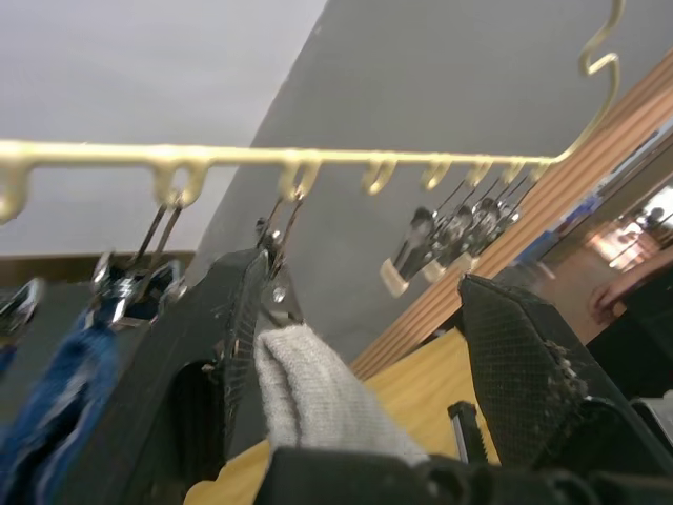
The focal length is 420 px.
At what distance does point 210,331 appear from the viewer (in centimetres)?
6.8

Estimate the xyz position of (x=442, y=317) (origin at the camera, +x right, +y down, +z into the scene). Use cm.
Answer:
(14.2, 8.6, 56.2)

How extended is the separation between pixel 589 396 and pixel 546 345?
1.1 centimetres

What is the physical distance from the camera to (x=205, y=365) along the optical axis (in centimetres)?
6.4

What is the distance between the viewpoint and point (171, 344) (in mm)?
65

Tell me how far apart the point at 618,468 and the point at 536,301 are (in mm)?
31

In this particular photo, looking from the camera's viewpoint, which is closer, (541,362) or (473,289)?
(541,362)

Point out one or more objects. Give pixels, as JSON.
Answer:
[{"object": "yellow clip hanger", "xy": [315, 156]}, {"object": "grey sock", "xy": [315, 395]}]

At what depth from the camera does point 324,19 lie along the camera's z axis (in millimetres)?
821

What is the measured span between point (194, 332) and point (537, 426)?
0.060m

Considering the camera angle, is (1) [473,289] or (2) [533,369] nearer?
(2) [533,369]

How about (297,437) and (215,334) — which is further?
(297,437)

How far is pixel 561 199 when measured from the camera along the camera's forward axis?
1.491ft

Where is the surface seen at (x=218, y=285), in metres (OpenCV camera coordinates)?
(-0.022, 0.006, 0.079)

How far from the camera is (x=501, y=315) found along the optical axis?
0.286 ft

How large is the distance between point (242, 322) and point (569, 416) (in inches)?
2.23

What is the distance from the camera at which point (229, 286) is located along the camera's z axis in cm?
7.9

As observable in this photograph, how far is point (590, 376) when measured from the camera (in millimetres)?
66
